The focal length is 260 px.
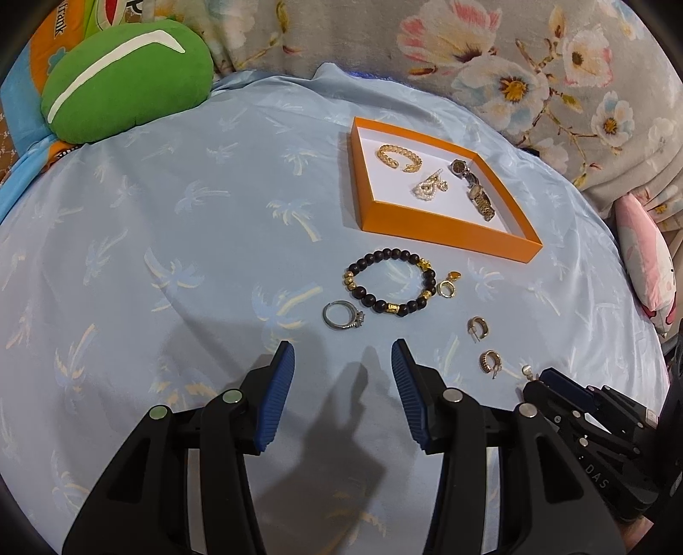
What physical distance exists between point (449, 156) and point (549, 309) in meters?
0.268

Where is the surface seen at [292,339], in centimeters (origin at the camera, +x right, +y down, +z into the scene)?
(-2.7, 3.5, 14.3)

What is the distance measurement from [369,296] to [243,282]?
0.264 ft

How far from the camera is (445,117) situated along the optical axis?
0.381 metres

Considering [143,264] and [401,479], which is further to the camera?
[143,264]

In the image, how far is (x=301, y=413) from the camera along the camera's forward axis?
119mm

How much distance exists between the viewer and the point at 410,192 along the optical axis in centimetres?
27.0

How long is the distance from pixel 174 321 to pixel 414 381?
0.132 metres

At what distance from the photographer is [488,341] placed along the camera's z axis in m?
0.171

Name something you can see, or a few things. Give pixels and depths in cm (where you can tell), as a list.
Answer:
- beaded bracelet [391,282]
- glossy pale-blue palm-print sheet [171,222]: 17.2 cm

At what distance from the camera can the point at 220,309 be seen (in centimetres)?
14.3

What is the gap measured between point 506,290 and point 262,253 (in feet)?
0.699

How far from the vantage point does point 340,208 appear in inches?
8.81

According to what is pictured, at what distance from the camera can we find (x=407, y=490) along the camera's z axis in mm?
101

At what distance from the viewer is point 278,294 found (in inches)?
6.25

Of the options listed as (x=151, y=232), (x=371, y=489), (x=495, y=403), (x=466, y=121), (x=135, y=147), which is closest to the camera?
(x=371, y=489)

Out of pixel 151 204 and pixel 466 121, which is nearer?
pixel 151 204

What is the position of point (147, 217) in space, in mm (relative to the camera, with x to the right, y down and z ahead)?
(-160, -49, 170)
